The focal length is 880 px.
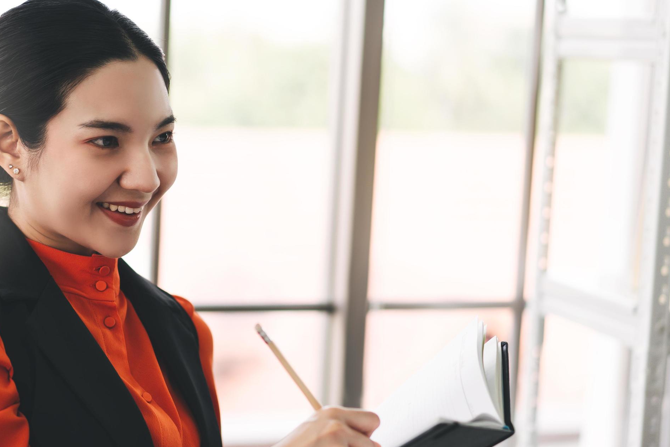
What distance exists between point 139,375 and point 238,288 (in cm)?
80

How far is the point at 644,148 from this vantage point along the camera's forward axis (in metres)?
2.29

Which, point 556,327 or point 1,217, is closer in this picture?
point 1,217

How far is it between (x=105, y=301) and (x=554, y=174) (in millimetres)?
1405

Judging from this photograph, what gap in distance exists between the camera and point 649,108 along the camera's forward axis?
90.7 inches

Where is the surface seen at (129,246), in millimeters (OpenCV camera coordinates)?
(-266, 30, 1133)

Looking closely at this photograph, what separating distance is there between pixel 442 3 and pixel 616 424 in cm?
123

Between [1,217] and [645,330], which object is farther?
[645,330]

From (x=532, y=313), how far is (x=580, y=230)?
611 mm

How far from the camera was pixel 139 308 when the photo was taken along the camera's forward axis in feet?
4.12

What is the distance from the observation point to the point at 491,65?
2137 millimetres

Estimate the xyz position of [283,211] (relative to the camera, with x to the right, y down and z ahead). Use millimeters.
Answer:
(-120, -27, 2023)

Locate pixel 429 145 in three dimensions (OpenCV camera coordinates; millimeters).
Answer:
(228, -188, 2138)

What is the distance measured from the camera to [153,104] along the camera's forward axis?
3.64ft

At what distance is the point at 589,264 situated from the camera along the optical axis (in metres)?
2.39

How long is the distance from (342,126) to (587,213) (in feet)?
2.60

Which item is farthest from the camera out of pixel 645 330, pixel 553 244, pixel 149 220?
pixel 553 244

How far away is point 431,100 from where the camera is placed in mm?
2130

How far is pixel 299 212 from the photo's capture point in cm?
203

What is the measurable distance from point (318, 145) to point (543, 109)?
510mm

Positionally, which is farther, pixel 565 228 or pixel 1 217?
pixel 565 228

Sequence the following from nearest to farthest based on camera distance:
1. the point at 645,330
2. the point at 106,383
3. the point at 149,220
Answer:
1. the point at 106,383
2. the point at 645,330
3. the point at 149,220

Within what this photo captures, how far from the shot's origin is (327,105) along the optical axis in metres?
2.02
